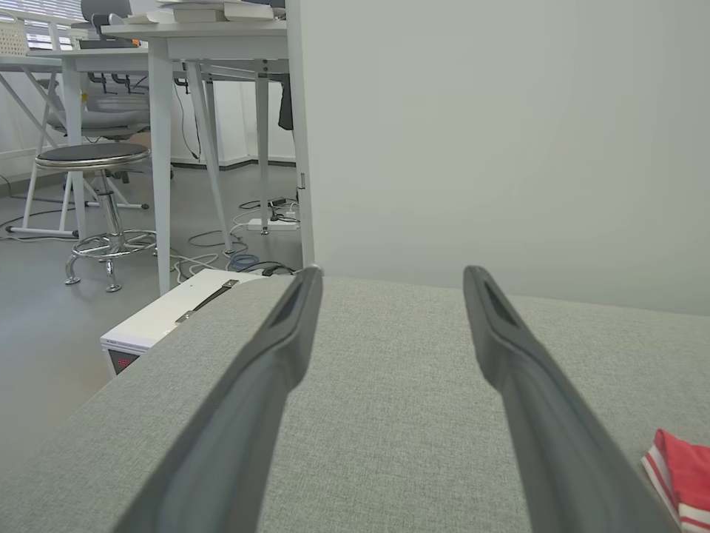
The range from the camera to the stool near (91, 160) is 1.163 metres.
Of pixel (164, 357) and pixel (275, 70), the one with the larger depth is pixel (275, 70).
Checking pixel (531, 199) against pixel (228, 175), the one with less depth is pixel (531, 199).
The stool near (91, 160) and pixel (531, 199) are 1.289 metres apart.
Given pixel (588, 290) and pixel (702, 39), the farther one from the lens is pixel (588, 290).
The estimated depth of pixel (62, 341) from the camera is 1.075 metres.
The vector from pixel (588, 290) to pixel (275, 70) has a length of 1.306 metres.
